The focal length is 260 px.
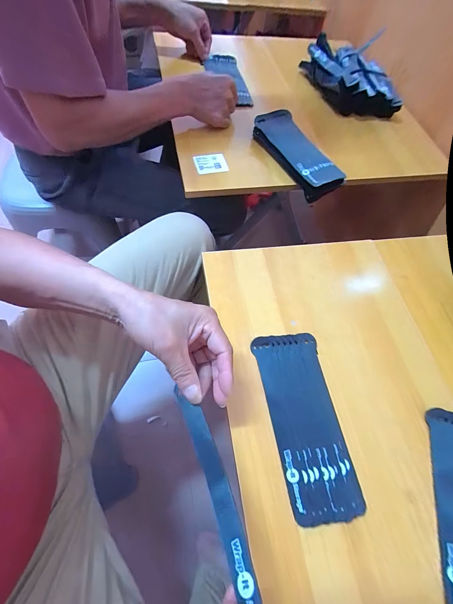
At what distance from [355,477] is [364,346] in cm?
16.0

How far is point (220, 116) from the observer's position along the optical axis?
0.539 m

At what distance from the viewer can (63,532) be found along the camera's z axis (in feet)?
1.021

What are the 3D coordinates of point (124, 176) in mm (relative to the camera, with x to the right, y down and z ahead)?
(-218, -267, 560)

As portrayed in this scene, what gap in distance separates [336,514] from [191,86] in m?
0.684

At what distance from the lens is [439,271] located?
0.587 meters

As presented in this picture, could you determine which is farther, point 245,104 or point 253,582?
point 245,104

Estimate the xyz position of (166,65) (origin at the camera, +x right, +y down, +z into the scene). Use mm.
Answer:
(-154, -610, 678)

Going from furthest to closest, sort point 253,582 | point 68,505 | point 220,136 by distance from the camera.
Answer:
point 220,136 → point 68,505 → point 253,582

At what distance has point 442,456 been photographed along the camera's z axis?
0.312 metres

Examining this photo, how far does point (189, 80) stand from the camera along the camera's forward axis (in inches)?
19.07

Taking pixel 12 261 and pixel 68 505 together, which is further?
pixel 68 505

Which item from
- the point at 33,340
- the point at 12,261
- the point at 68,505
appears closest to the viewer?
the point at 12,261

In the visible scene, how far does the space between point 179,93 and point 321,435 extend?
0.611 metres

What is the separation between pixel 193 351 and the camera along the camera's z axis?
11.69 inches

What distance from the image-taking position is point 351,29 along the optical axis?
0.838 m

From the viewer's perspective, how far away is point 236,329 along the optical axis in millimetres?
358

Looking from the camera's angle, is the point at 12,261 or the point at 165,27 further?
the point at 165,27

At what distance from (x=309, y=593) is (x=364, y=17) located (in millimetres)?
1304

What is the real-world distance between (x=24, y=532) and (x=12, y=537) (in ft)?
0.049

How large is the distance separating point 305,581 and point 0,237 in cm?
47.1

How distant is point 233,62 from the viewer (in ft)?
2.214

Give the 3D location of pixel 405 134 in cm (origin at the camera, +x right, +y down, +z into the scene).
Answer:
(44.7, -42.0, 65.8)
